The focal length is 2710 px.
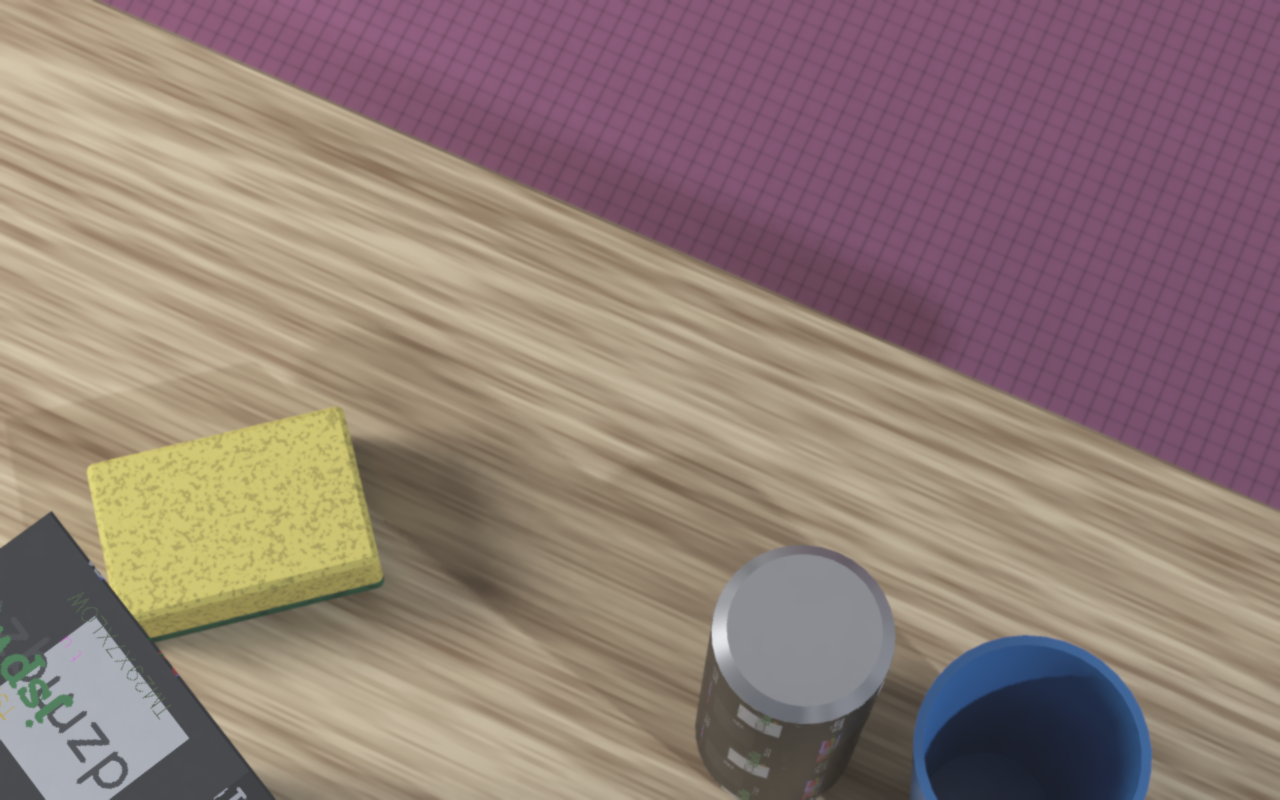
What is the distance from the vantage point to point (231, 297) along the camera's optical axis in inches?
37.44

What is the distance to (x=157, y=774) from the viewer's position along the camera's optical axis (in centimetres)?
61.2

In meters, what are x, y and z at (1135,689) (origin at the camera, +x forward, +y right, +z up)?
(0.910, 0.166, -0.097)

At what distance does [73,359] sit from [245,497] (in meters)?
0.095

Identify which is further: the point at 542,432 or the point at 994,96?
the point at 994,96

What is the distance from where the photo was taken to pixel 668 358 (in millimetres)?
946

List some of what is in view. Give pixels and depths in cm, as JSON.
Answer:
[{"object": "can", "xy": [791, 673], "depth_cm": 77.2}]

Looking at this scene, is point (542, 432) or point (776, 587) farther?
point (542, 432)

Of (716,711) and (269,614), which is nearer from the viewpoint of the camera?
(716,711)

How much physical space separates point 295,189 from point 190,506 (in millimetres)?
135

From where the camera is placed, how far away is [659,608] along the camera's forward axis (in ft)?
3.005

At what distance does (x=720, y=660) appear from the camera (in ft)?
2.545

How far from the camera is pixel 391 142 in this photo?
38.28 inches

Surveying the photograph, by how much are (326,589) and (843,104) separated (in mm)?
1025

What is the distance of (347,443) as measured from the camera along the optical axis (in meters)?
0.901

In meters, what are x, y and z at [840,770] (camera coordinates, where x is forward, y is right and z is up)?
(0.871, 0.065, -0.119)

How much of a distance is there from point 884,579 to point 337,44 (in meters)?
1.038

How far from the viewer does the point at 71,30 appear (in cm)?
98.5
